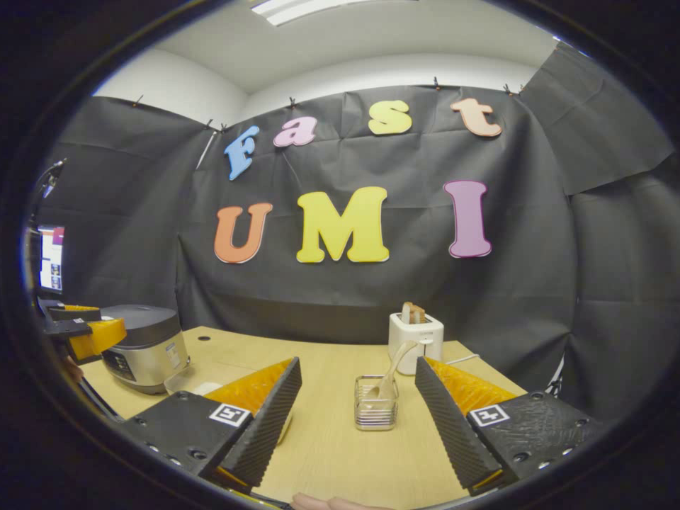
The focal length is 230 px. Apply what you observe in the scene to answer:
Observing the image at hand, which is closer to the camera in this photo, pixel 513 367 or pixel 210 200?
pixel 513 367

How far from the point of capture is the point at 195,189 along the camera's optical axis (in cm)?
113.0

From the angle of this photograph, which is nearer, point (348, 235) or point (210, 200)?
point (348, 235)

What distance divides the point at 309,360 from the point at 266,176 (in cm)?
94.0

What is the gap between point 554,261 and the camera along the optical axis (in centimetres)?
59.4

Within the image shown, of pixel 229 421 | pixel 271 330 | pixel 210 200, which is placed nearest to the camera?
pixel 229 421

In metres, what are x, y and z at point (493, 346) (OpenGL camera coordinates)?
(0.569, -0.374, -0.666)

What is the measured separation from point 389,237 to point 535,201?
61.1 cm

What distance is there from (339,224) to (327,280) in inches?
9.51

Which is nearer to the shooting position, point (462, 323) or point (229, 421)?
point (229, 421)

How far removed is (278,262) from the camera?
94.2 cm

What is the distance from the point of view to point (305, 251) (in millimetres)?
911

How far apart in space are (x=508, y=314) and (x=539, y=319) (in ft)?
0.476

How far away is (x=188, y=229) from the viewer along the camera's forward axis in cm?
107.0

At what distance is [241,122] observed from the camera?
47.32 inches

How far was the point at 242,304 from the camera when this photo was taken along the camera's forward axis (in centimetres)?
96.2

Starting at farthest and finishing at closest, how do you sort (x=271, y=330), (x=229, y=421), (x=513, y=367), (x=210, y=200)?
(x=210, y=200)
(x=271, y=330)
(x=513, y=367)
(x=229, y=421)

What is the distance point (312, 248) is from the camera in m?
0.905

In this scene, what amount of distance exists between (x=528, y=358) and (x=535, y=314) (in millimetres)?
195

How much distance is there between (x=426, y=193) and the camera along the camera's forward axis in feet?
2.625

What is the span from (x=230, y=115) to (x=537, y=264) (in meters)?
2.107

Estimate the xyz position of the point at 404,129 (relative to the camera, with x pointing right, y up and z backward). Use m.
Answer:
(0.266, 0.636, -0.865)

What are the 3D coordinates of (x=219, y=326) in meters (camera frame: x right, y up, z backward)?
(-0.607, -0.383, -1.004)
